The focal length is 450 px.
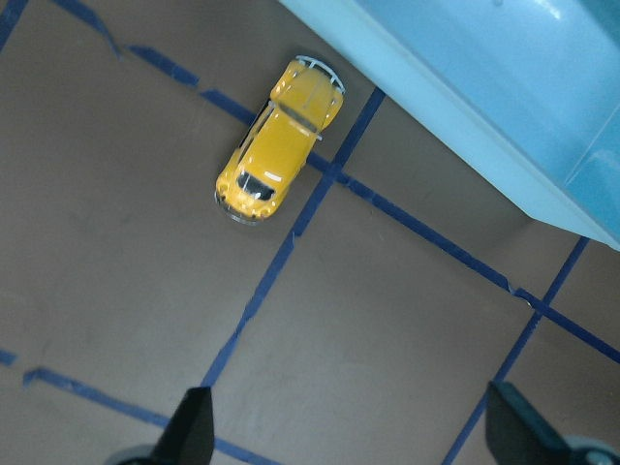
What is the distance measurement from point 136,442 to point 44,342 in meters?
0.107

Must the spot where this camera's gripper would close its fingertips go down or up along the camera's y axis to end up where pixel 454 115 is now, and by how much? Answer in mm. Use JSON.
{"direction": "up", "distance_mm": 133}

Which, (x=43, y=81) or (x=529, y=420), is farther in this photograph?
(x=43, y=81)

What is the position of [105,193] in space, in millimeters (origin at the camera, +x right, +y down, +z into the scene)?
(-150, -26, 319)

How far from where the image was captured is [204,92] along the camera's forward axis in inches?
12.69

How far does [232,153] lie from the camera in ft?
1.098

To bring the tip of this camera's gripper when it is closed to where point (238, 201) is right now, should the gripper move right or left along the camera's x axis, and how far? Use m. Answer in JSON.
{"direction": "left", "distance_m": 0.066}

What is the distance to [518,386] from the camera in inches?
17.01

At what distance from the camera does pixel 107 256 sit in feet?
1.071

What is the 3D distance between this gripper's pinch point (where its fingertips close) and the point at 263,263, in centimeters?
20.4

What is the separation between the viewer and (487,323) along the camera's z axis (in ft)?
1.348

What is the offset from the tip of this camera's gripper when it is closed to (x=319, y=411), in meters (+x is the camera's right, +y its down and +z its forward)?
(-0.008, 0.098, 0.229)

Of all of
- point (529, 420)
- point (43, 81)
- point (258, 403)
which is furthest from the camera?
point (258, 403)

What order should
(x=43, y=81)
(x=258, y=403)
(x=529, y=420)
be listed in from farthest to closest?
(x=258, y=403)
(x=43, y=81)
(x=529, y=420)

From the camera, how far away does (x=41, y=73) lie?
0.296 meters

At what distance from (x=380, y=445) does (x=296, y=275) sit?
7.17 inches

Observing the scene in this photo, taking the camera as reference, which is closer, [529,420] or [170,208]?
[529,420]

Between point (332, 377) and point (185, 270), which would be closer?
point (185, 270)

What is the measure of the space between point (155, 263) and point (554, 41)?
36.8cm

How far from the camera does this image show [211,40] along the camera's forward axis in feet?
1.039

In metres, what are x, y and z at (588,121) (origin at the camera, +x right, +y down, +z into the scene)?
(0.239, -0.095, 0.392)

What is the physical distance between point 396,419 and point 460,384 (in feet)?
0.224

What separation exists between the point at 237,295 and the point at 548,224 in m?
0.284

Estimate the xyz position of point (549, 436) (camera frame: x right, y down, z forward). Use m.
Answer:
(0.058, 0.052, 0.111)

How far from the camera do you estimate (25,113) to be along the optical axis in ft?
0.979

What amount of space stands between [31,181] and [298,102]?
19.2cm

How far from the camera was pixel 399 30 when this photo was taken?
1.123 feet
